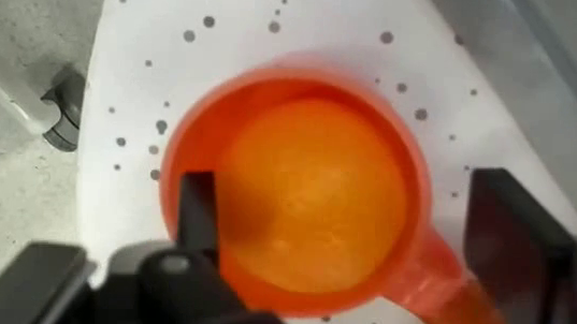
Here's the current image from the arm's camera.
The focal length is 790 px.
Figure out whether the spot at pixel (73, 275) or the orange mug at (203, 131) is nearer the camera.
The spot at pixel (73, 275).
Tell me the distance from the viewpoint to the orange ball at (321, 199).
About 18.2 centimetres from the camera.
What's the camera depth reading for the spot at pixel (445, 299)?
Looks like 19.4 centimetres.
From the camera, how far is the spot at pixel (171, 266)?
Looks like 12.2 centimetres.
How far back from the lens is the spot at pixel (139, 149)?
22.1 centimetres.
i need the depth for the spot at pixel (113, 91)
It's 21.2 centimetres away.
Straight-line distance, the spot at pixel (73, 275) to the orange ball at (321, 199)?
Close to 7.7 centimetres.
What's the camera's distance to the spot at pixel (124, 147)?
I'd estimate 22.1 centimetres.
